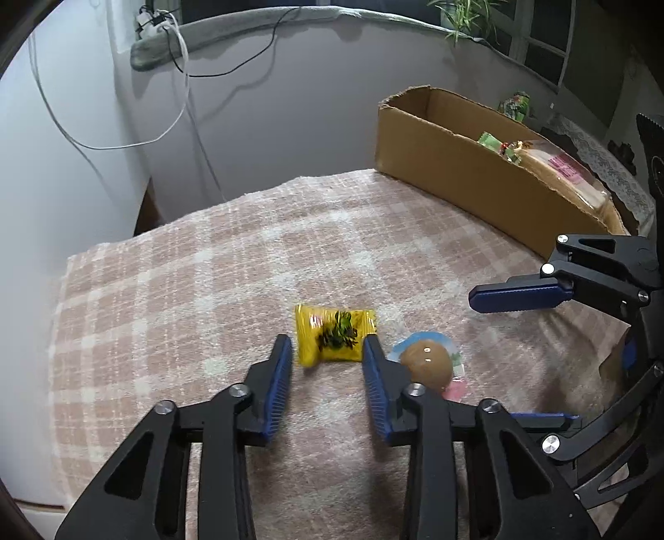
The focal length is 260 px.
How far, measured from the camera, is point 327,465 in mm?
90

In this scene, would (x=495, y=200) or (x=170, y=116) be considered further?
(x=170, y=116)

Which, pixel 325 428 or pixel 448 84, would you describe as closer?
pixel 325 428

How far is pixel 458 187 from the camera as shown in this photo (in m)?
0.17

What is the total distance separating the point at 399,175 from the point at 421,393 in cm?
18.1

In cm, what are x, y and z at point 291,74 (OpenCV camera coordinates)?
(-7.7, -42.6, 41.1)

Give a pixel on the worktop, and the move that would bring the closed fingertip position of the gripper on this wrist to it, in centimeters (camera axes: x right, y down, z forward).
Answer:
[174,291], offset (-9.3, -2.5, 0.6)

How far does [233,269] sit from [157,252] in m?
0.07

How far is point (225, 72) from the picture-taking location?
1.173ft

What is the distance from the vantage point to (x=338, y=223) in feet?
0.56

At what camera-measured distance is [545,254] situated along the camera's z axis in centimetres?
15.5

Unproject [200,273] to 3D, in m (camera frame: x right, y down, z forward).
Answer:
(-0.079, -0.001, 0.144)

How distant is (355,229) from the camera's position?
167 mm

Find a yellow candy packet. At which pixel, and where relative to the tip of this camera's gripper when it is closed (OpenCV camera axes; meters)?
[335, 337], offset (0.004, -0.006, -0.012)

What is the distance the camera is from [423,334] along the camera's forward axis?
4.74 inches

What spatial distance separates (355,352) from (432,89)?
32.0 centimetres

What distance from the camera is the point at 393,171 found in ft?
0.66

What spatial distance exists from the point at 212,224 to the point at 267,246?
4.9cm

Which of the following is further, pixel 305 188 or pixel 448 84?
pixel 448 84
